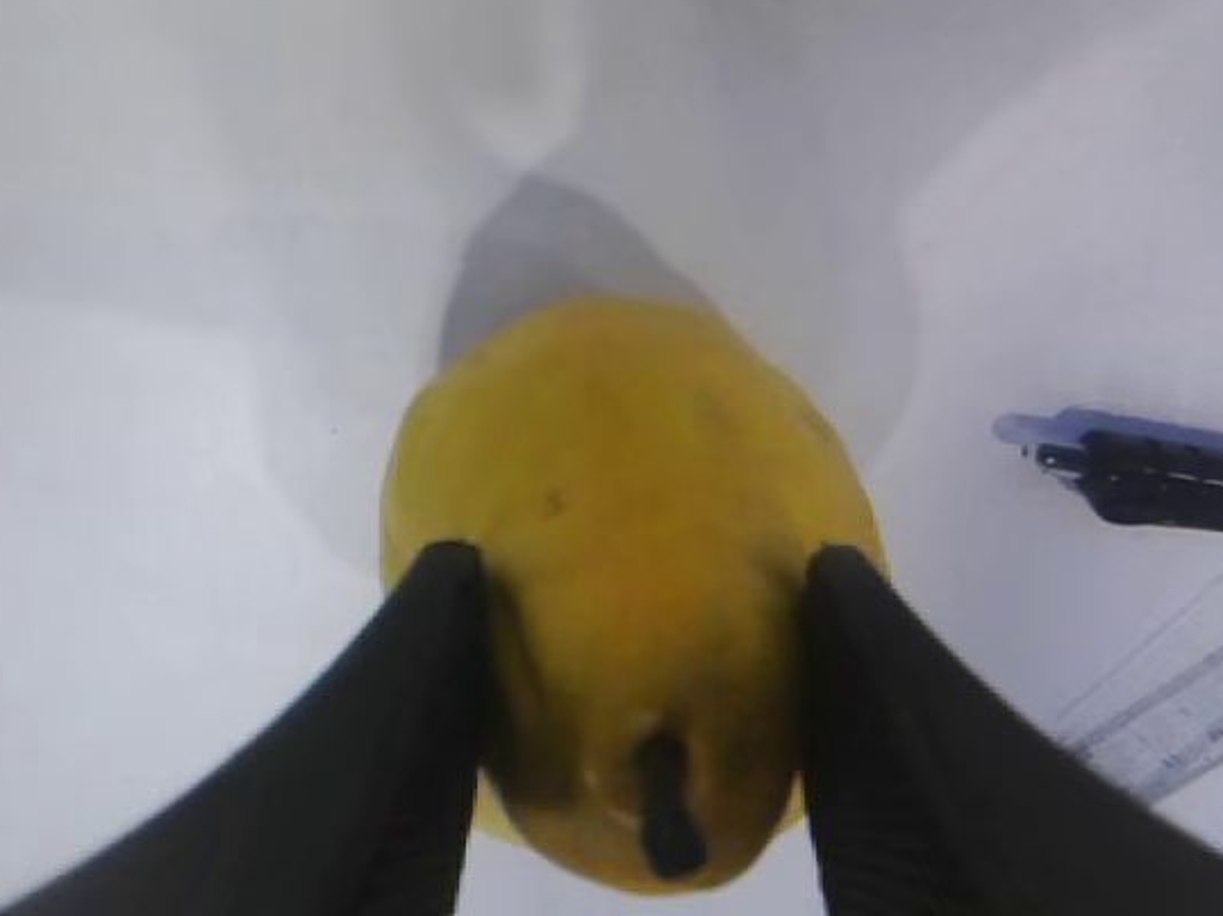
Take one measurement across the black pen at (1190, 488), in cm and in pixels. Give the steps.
True size ≈ 1.5 cm
Opposite edges: (1186, 528), (1196, 447)
Size in the image = √((1196 - 1186)² + (528 - 447)²) = 82 px
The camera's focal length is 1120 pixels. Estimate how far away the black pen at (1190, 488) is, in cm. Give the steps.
Distance = focal length · true size / size in the image = 1120 · 1.5 / 82 = 20.5 cm
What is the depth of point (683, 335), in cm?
14.6
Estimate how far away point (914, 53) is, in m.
0.162
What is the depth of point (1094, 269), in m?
0.178
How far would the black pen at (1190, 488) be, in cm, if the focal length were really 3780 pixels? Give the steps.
Distance = focal length · true size / size in the image = 3780 · 1.5 / 82 = 69.1 cm
